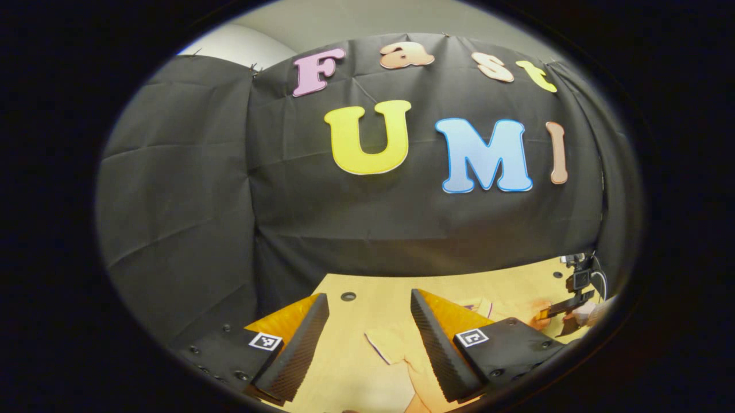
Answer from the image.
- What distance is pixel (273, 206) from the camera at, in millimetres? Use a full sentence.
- Pixel (273, 206) is at a depth of 841 mm.
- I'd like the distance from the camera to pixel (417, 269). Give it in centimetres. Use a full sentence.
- The depth of pixel (417, 269) is 70.7 cm.
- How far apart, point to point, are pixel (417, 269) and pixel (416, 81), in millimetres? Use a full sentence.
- The 3D distance between pixel (417, 269) and pixel (416, 81) comes to 975 mm.
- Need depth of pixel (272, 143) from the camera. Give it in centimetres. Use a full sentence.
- Pixel (272, 143) has a depth from the camera of 82.2 cm.
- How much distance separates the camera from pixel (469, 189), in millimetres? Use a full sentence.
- The distance from the camera to pixel (469, 189) is 621 mm.
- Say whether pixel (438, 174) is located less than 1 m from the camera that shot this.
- Yes.
